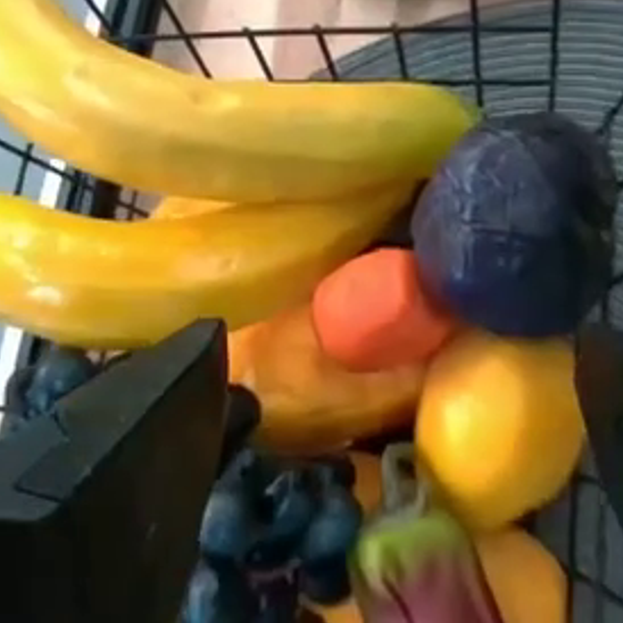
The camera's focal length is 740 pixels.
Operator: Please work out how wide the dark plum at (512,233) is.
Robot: 53mm
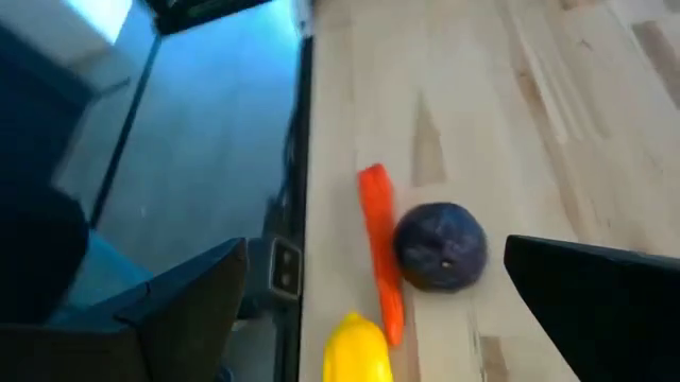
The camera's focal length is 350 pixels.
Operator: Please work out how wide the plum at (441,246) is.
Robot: 62mm
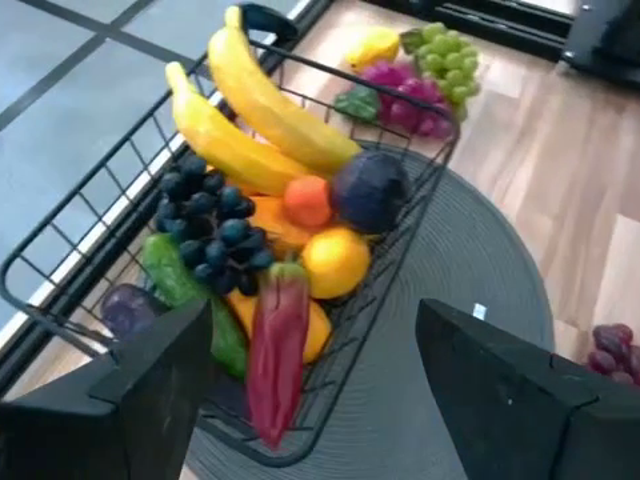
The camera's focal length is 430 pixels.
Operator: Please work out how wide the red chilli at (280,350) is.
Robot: 36mm
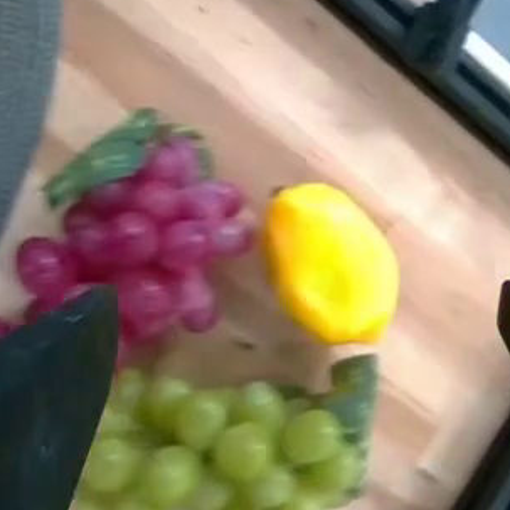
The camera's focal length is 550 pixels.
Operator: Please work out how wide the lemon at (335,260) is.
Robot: 54mm
